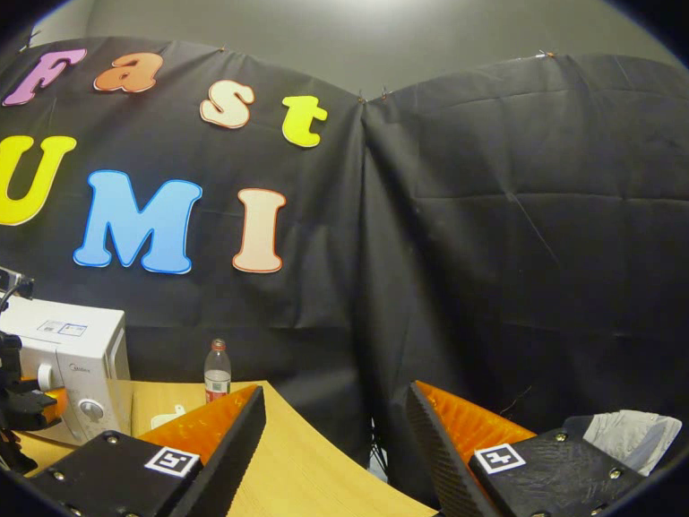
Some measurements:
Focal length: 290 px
### What's the camera depth reading for the bottle at (217, 371)? Roughly is fine.
55 centimeters.

### The spot at pixel (462, 246) is how far from the bottle at (217, 371)? Roughly is fine.
73 centimeters.

### How far back from the lens is the spot at pixel (403, 65)? Roughly is fine.
137 centimeters.

### I want to know how far the spot at pixel (462, 246) is from the camera. Roughly is fine.
76 centimeters.

### Which is nearest the camera out of the spot at pixel (116, 384) and the spot at pixel (471, 123)?
The spot at pixel (116, 384).

### If you measured straight from the spot at pixel (403, 65) to the spot at pixel (116, 384) with a ruler, what would you get? Roughly is fine.
207 centimeters.

### Seen from the camera, which is farther off, the spot at pixel (317, 159) or the spot at pixel (466, 308)?
The spot at pixel (317, 159).

